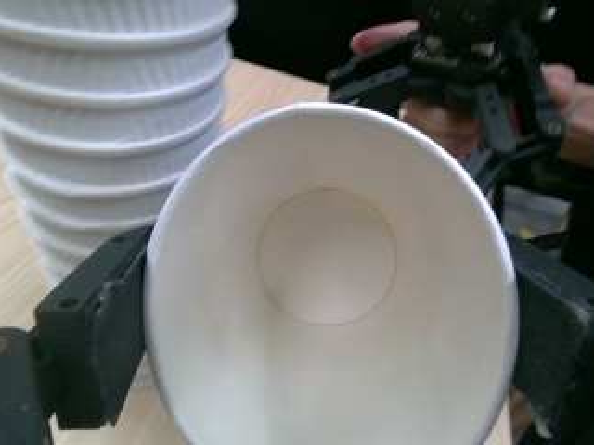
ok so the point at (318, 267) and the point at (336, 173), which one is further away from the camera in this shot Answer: the point at (318, 267)
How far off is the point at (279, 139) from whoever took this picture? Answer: 8.6 centimetres
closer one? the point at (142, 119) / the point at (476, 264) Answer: the point at (476, 264)
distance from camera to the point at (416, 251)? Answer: 10.1 centimetres
